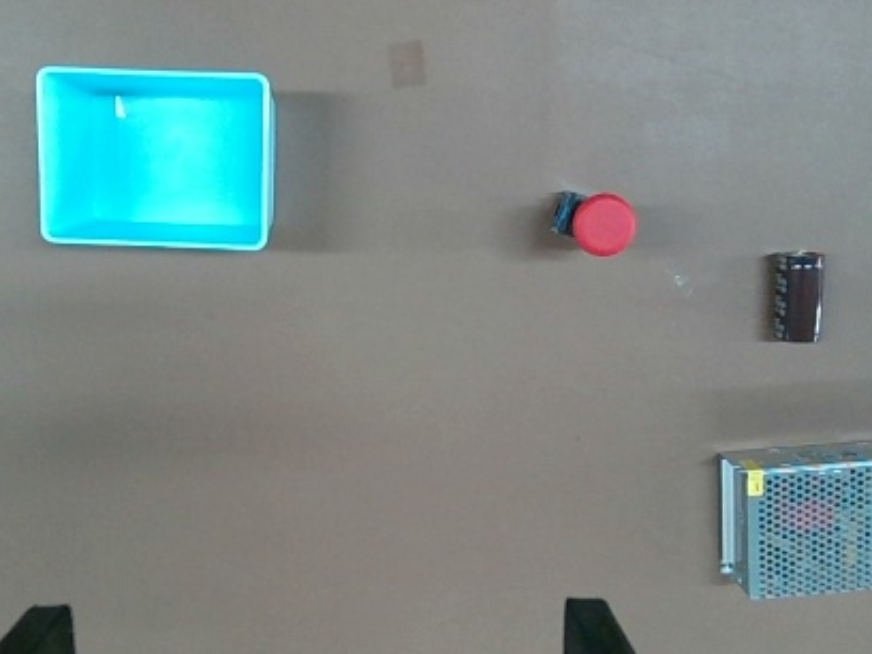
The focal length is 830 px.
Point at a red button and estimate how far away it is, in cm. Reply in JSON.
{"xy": [605, 219], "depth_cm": 50.8}
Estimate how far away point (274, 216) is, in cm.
58.7
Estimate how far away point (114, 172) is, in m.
0.584
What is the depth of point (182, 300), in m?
0.598
